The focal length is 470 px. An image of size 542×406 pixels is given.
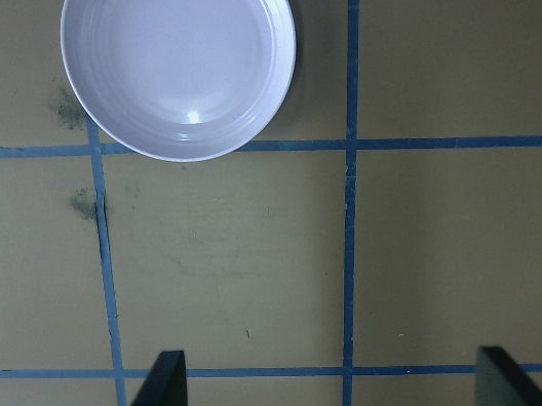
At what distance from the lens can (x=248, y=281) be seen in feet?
1.564

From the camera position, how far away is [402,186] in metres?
0.444

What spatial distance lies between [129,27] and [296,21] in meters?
0.145

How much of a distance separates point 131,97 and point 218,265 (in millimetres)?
178

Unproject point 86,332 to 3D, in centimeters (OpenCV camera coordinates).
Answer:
(-18.8, 13.3, 50.0)

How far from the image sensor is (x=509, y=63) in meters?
0.410

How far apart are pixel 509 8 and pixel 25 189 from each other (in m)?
0.474

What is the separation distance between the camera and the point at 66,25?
39.8 cm

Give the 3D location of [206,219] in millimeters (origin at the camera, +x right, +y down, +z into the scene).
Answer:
(-62, 16, 462)

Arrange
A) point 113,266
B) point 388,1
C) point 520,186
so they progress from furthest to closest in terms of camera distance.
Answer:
point 113,266
point 520,186
point 388,1

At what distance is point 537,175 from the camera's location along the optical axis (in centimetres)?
43.5

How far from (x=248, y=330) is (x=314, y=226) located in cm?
13.0

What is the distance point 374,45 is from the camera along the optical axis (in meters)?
0.412

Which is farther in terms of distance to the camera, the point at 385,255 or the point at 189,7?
the point at 385,255

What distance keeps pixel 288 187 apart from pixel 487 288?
0.223 metres

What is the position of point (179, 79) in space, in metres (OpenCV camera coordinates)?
(-0.082, -0.111, 0.426)

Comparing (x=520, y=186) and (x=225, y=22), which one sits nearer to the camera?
(x=225, y=22)

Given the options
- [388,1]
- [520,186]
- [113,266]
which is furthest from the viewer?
[113,266]

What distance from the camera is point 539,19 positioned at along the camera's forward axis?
0.399 meters

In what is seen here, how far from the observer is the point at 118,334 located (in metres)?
0.499

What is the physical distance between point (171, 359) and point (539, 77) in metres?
0.415

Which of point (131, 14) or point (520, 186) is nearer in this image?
point (131, 14)

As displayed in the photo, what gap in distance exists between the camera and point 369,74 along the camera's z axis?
1.375ft
